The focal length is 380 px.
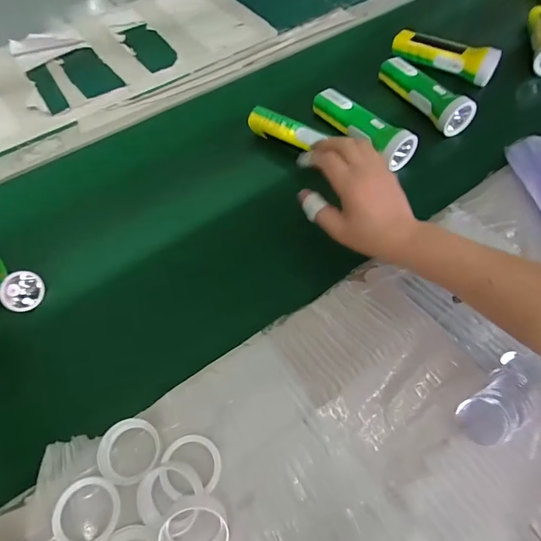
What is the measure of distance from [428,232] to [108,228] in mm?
413

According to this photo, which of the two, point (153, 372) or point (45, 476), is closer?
point (45, 476)

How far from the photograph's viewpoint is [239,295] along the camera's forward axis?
548 mm

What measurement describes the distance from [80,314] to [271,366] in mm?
272

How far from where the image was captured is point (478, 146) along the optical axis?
1.831 feet

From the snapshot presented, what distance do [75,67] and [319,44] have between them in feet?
1.393

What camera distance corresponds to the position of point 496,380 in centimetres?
38.1

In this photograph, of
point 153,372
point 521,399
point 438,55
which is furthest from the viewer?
point 438,55

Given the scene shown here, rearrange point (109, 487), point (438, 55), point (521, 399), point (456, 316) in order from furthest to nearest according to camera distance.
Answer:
1. point (438, 55)
2. point (456, 316)
3. point (521, 399)
4. point (109, 487)

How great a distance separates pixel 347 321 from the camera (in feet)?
1.349

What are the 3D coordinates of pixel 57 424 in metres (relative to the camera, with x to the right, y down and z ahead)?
(-0.248, 0.179, 0.441)

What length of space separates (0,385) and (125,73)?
51.6 centimetres

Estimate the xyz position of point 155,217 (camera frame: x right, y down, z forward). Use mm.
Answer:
(-165, -76, 545)

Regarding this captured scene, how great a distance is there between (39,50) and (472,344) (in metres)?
0.822

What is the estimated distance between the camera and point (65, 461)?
13.60 inches

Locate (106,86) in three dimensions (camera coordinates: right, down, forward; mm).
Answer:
(-270, -302, 623)

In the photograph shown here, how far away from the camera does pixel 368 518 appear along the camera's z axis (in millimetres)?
324

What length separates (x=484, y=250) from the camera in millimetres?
324

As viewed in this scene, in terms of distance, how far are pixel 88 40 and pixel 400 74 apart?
0.563 meters

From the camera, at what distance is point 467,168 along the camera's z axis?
58.1cm

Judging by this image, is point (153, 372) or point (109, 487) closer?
point (109, 487)

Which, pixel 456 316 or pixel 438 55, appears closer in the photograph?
pixel 456 316

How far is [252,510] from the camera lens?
32.7cm
